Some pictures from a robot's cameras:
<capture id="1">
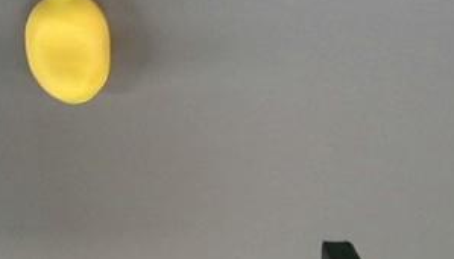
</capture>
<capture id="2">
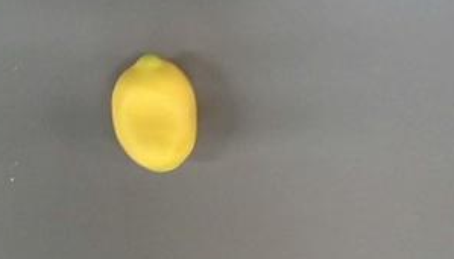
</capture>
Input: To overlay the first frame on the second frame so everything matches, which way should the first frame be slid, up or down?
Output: down
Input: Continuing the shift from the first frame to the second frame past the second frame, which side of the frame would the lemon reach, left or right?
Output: right
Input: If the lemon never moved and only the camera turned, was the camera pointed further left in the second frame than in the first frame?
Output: yes
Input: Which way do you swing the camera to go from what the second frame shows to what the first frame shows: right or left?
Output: right
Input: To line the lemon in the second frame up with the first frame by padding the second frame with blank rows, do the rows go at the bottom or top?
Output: bottom
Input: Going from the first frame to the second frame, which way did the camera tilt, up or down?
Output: up
